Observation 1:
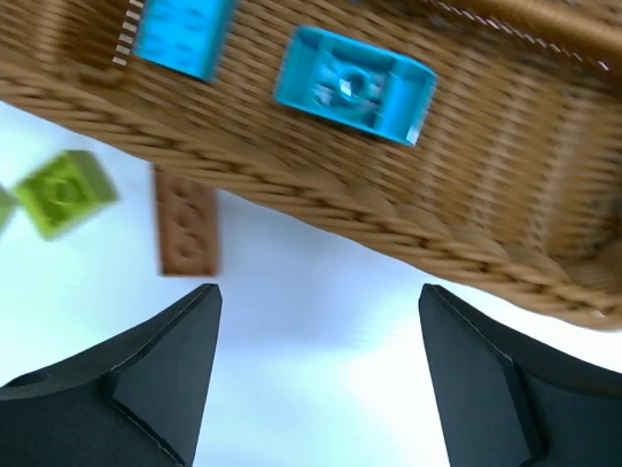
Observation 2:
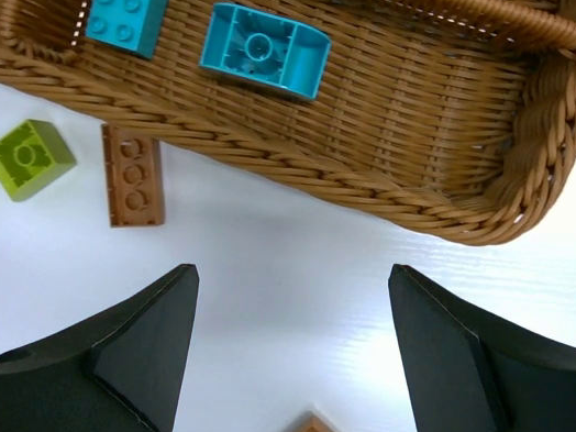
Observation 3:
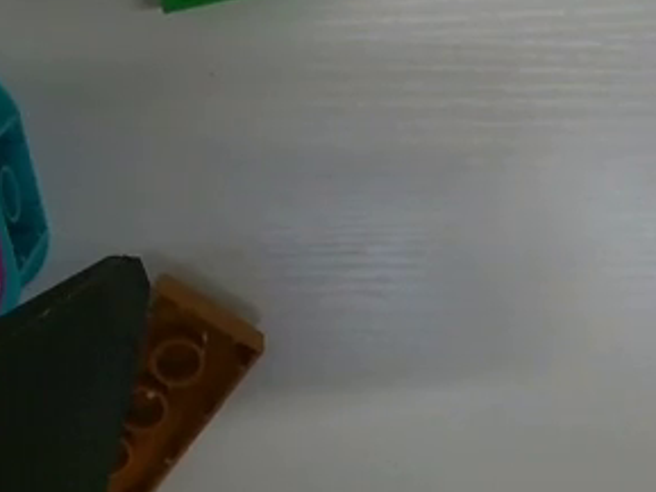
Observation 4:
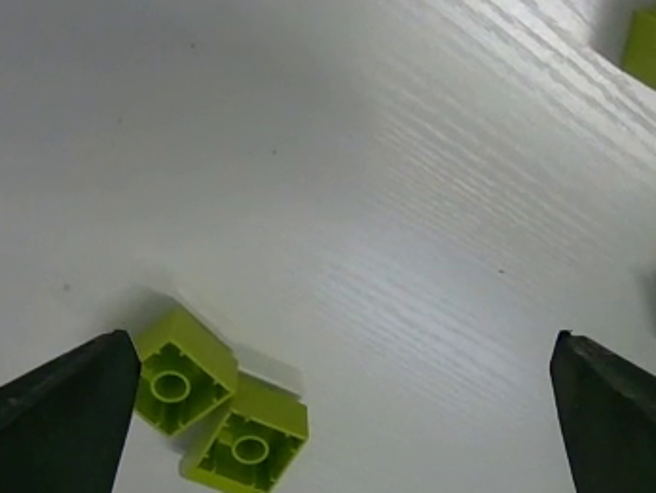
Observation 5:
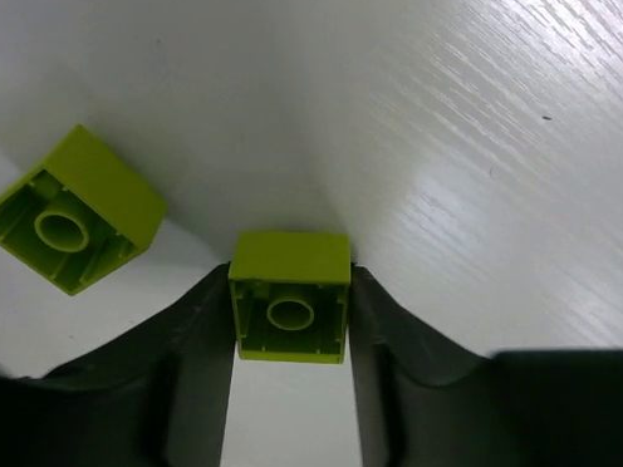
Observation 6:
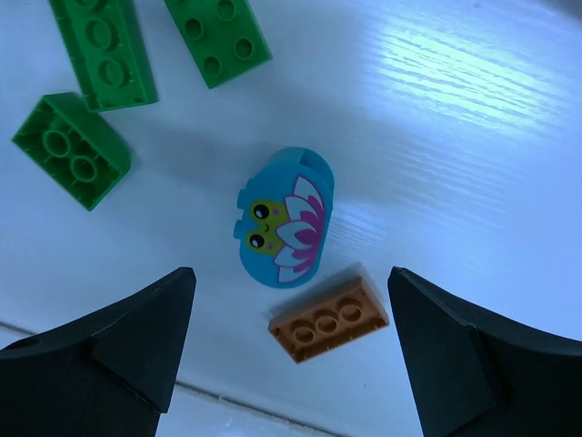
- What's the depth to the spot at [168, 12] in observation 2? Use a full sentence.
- Seen from the camera, the spot at [168, 12] in observation 2 lies at a depth of 10.0 inches.
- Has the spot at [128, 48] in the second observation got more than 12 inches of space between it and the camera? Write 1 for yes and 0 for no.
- 0
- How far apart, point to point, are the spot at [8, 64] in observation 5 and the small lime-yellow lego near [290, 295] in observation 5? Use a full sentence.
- The real-world distance between the spot at [8, 64] in observation 5 and the small lime-yellow lego near [290, 295] in observation 5 is approximately 3.5 inches.
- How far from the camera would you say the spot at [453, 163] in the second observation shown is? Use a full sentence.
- The spot at [453, 163] in the second observation shown has a depth from the camera of 9.6 inches.
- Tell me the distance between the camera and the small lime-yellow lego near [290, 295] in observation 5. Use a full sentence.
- From where the picture was taken, the small lime-yellow lego near [290, 295] in observation 5 is about 5.3 inches away.
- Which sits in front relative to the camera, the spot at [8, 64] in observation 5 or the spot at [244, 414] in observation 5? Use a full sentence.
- Comparing the spot at [8, 64] in observation 5 with the spot at [244, 414] in observation 5, the nearer to the camera is the spot at [8, 64] in observation 5.
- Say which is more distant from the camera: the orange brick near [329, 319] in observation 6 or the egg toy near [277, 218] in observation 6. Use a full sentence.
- Of the orange brick near [329, 319] in observation 6 and the egg toy near [277, 218] in observation 6, the one farther from the camera is the orange brick.
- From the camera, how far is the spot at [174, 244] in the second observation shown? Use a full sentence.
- From the lens, the spot at [174, 244] in the second observation shown is about 10.9 inches away.
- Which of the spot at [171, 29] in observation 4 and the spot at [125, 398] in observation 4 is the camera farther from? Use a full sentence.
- Comparing how far the spot at [171, 29] in observation 4 and the spot at [125, 398] in observation 4 are from the camera, the farther is the spot at [171, 29] in observation 4.
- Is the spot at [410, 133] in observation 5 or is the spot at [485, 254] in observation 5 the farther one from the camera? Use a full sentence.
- Between the spot at [410, 133] in observation 5 and the spot at [485, 254] in observation 5, the more distant from the lens is the spot at [485, 254] in observation 5.
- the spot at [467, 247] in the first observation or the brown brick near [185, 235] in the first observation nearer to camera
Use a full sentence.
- Of the two, the spot at [467, 247] in the first observation and the brown brick near [185, 235] in the first observation, the one nearest the camera is the spot at [467, 247] in the first observation.
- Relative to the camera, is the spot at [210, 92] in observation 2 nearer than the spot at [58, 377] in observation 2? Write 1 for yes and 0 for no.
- 0
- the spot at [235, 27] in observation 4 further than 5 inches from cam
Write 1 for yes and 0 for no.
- 1
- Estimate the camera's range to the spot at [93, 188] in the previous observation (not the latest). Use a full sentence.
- The camera depth at the spot at [93, 188] in the previous observation (not the latest) is 4.5 inches.
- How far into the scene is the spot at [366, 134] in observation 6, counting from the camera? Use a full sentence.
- The range from the camera to the spot at [366, 134] in observation 6 is 6.7 inches.
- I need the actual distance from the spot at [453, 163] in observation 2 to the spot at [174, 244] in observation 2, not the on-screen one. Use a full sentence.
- The distance of the spot at [453, 163] in observation 2 from the spot at [174, 244] in observation 2 is about 6.9 inches.
